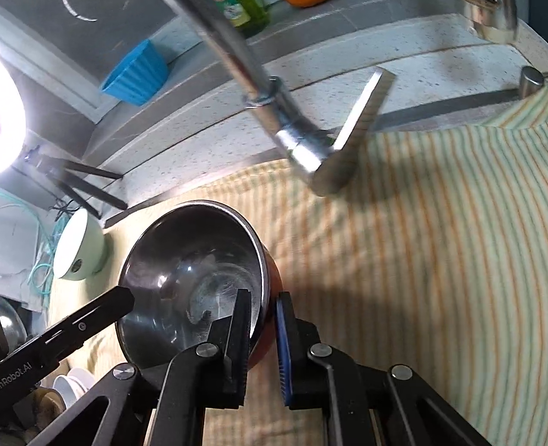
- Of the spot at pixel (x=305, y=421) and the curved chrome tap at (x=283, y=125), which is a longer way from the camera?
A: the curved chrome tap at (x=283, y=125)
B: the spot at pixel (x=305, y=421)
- A
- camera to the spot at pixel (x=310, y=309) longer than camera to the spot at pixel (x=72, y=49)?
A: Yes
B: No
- B
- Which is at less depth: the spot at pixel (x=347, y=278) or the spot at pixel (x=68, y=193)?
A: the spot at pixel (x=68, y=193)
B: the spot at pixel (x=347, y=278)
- B
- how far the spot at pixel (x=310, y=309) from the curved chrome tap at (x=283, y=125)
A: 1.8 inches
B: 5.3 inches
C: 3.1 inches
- B
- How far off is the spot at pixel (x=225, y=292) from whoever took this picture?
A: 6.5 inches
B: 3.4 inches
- A
